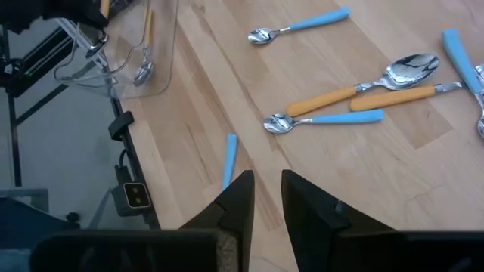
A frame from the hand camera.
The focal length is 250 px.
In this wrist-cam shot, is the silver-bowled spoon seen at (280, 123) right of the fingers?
Yes.
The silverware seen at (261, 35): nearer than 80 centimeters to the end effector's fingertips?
Yes.
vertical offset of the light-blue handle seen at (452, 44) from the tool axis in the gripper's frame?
5.9 centimeters up.
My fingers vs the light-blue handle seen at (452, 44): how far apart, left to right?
24.7 centimeters to the right.
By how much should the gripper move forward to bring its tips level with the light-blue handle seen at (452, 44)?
22.3 centimeters.
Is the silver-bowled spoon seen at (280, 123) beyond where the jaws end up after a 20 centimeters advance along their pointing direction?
Yes.
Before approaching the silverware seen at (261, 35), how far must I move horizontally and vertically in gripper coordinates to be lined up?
1.8 centimeters to the right and 7.3 centimeters up.
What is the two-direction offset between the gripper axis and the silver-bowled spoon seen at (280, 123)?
4.3 centimeters to the right and 4.9 centimeters down.
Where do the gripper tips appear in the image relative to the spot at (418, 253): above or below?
Above.
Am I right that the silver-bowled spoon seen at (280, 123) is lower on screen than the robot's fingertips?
No.
